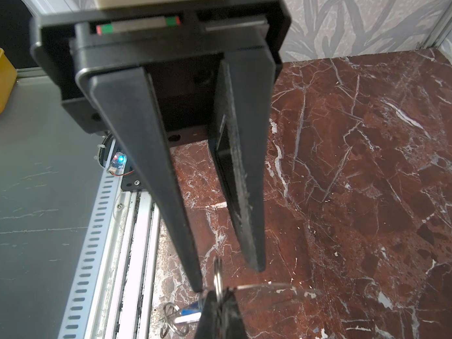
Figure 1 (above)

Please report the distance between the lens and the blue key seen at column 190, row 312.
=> 12 inches
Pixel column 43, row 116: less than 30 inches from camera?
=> Yes
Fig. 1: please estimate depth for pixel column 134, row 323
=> 12 inches
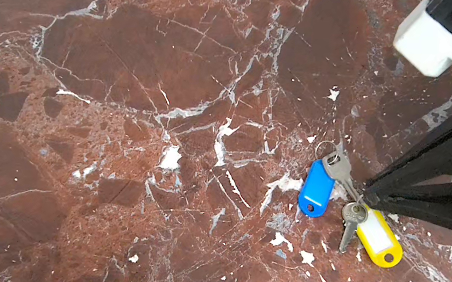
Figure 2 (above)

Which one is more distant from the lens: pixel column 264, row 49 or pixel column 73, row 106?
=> Pixel column 264, row 49
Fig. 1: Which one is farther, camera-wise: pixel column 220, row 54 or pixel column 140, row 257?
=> Pixel column 140, row 257
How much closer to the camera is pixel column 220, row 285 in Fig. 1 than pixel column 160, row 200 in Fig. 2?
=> 7 inches
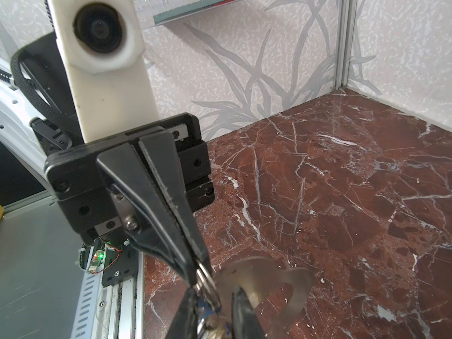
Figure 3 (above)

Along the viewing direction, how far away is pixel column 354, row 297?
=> 13 inches
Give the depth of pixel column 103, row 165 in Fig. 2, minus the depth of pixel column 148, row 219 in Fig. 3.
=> 6 inches
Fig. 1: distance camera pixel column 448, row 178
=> 16 inches
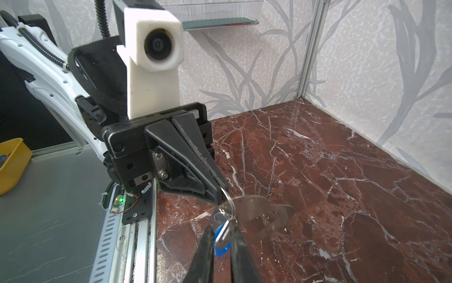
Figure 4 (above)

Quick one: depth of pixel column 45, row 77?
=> 10 inches
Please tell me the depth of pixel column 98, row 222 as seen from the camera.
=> 16 inches
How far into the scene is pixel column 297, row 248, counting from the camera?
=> 13 inches
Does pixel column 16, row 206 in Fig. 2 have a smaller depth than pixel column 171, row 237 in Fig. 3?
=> No
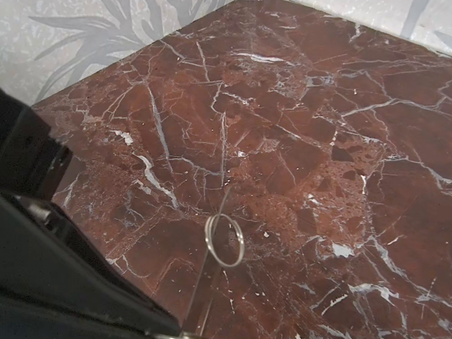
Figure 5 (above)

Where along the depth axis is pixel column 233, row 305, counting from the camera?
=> 12 inches
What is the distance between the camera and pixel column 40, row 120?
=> 5 inches
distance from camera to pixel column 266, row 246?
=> 13 inches
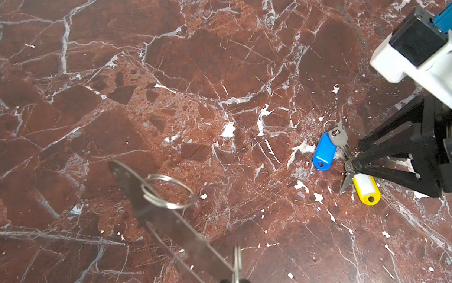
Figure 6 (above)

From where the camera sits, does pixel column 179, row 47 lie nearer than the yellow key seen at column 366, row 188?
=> No
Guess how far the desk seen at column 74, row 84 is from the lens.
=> 12 inches
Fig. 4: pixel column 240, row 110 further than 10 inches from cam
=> Yes
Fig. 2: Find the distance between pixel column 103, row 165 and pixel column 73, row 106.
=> 2 inches
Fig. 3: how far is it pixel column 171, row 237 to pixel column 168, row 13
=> 23 inches
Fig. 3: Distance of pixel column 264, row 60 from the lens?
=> 28 inches
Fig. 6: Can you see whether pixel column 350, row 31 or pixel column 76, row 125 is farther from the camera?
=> Pixel column 350, row 31
